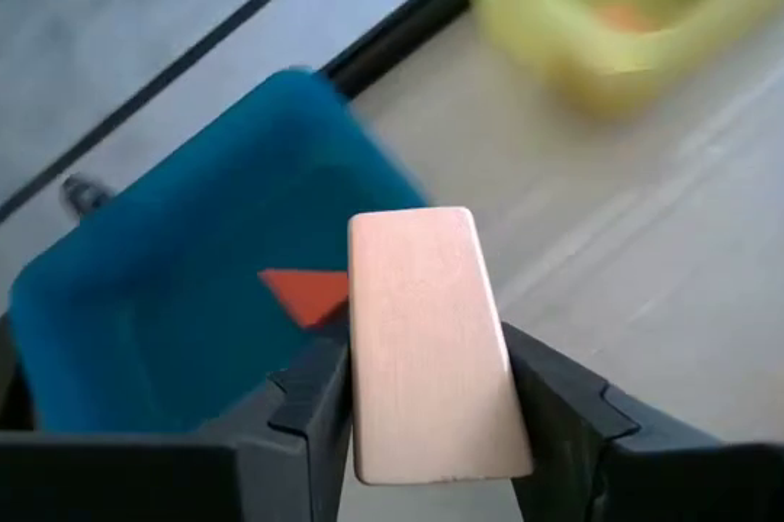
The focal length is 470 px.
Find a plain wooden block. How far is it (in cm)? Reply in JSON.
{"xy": [440, 434], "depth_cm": 8.0}
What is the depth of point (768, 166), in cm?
21.8
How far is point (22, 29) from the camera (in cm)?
190.0
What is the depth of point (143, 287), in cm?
27.8
